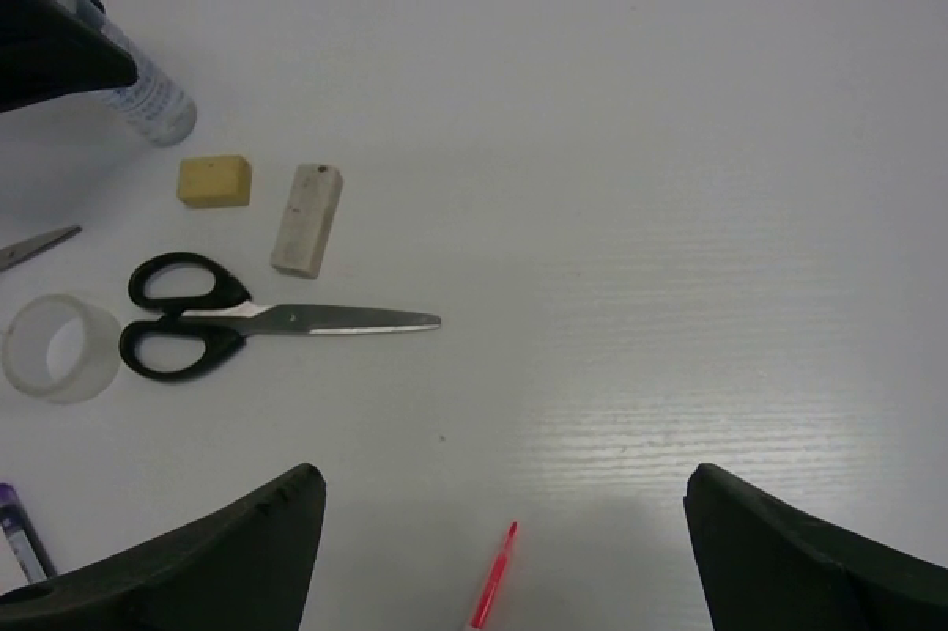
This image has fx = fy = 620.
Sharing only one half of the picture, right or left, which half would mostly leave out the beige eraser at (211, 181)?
Right

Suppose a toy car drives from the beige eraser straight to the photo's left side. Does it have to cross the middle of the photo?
No

